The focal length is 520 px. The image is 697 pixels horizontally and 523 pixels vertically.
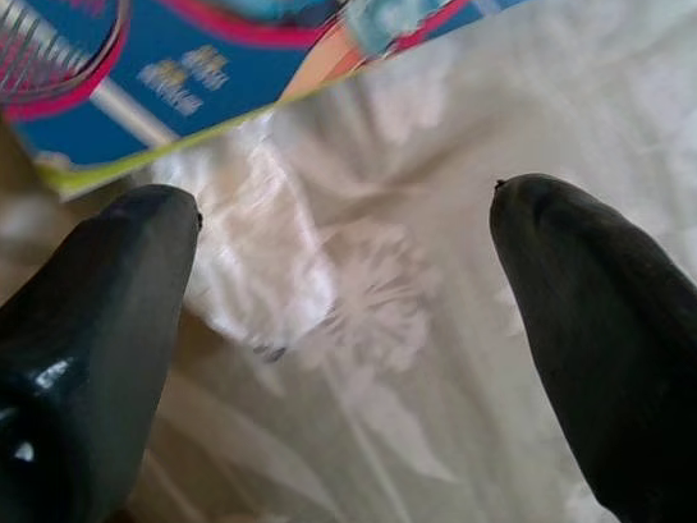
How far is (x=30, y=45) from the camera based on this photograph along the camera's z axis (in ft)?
0.37

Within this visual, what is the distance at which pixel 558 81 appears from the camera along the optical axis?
7.27 inches

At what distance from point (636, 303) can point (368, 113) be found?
0.11 meters

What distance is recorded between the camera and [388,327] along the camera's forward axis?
7.09 inches

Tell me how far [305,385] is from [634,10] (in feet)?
0.61

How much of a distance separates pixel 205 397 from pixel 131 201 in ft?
0.39

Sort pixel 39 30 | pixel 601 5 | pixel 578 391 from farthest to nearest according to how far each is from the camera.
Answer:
pixel 601 5, pixel 39 30, pixel 578 391

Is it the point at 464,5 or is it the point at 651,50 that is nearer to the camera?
the point at 464,5

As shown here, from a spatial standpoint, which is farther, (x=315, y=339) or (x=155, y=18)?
(x=315, y=339)

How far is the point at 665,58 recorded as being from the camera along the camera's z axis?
0.673 ft

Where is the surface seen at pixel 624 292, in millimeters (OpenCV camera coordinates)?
(35, 4, 66)

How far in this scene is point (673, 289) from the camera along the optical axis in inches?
2.54

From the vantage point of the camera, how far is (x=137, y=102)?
12.3 cm

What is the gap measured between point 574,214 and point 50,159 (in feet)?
0.38

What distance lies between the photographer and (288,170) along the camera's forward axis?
0.16 m

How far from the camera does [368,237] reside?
0.560 feet

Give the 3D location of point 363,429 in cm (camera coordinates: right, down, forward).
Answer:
(0.5, 6.0, 18.8)

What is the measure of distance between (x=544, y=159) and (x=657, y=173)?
0.208ft

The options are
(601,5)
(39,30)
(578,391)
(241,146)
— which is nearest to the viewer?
(578,391)

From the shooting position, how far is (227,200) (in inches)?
6.03

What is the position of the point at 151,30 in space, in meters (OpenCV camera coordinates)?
(-0.047, -0.056, 0.120)

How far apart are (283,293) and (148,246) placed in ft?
0.31

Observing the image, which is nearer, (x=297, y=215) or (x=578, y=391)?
(x=578, y=391)
